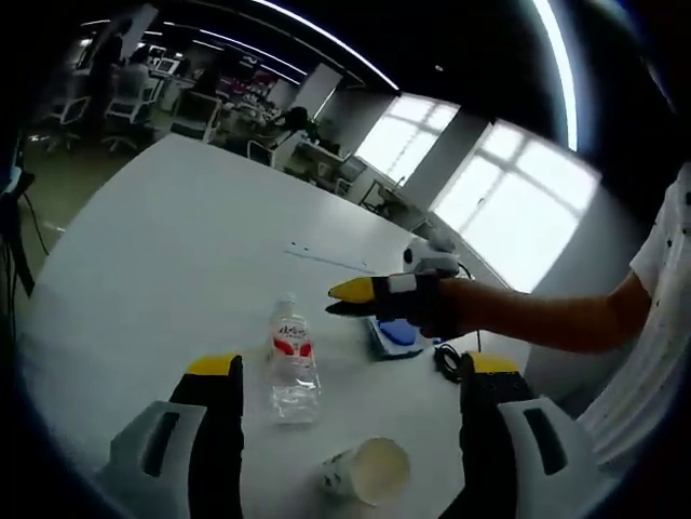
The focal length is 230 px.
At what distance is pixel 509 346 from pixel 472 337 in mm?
466

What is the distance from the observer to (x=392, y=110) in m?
4.00

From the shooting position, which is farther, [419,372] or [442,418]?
[419,372]

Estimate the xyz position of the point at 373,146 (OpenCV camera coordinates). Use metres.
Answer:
(0.423, -2.234, 4.208)

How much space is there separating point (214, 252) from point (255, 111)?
9.096 ft

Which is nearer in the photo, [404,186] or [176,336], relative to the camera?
[176,336]

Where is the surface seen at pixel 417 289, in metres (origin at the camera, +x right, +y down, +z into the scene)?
(0.078, 0.038, 0.262)

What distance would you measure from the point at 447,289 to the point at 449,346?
33.4cm

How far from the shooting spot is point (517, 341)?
1.13 meters

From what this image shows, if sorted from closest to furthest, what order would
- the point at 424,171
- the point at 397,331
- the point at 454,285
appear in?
the point at 454,285 < the point at 397,331 < the point at 424,171

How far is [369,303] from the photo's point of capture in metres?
0.26

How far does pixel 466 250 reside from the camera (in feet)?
8.05

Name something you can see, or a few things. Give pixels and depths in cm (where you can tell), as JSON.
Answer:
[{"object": "clear plastic bottle", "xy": [293, 362]}, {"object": "white paper cup", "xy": [367, 471]}, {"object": "white table", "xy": [173, 249], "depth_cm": 27.6}, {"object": "flat packet", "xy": [395, 332], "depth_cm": 44.5}, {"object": "dark coiled cable", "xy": [445, 358]}]

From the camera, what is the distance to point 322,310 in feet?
1.29

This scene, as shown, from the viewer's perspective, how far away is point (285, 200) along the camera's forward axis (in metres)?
0.70

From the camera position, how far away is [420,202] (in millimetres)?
3076

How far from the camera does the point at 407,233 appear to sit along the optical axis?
4.911ft

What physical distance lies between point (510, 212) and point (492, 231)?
12.89 inches
